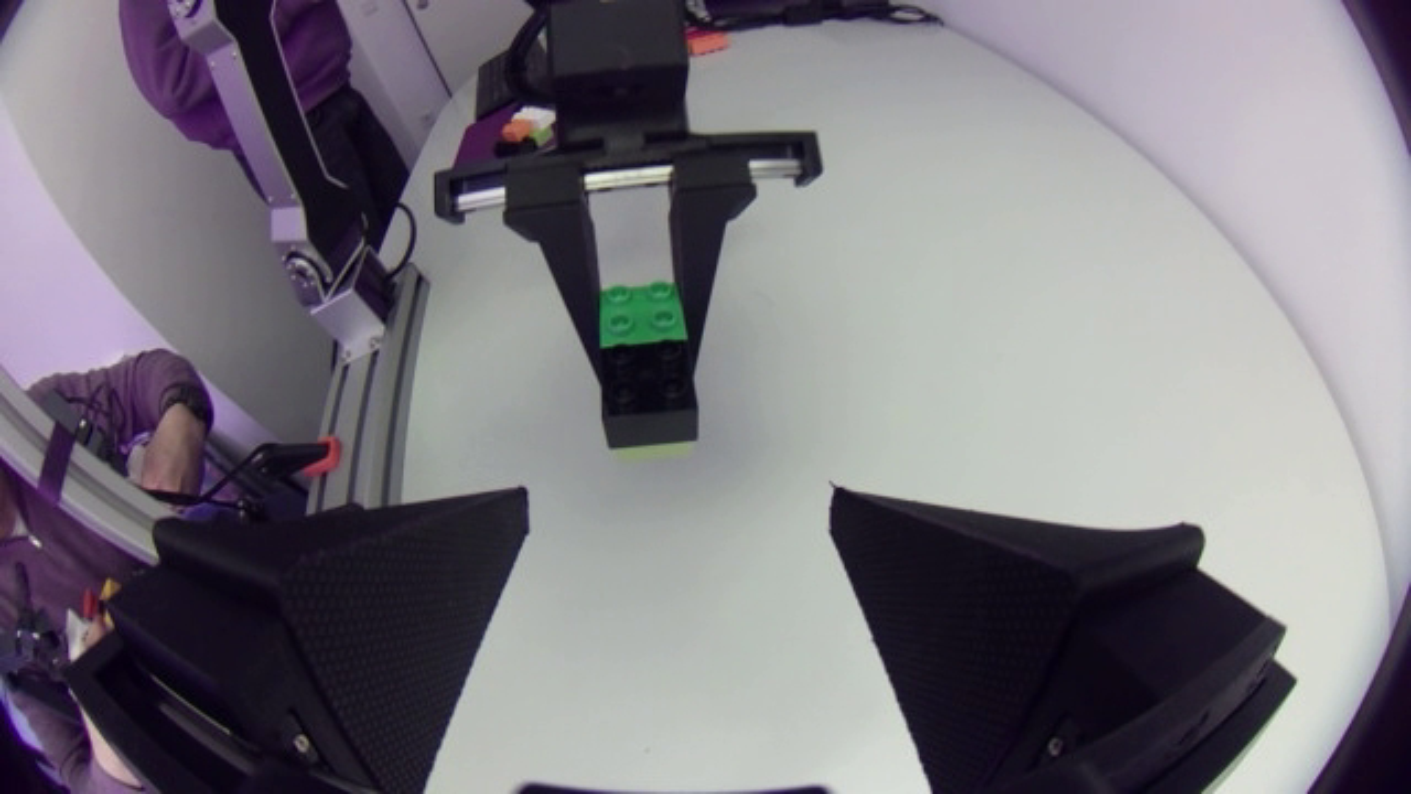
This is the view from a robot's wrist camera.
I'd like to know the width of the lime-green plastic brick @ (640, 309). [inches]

around 1.2 inches

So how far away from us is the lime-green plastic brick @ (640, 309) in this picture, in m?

around 0.188 meters

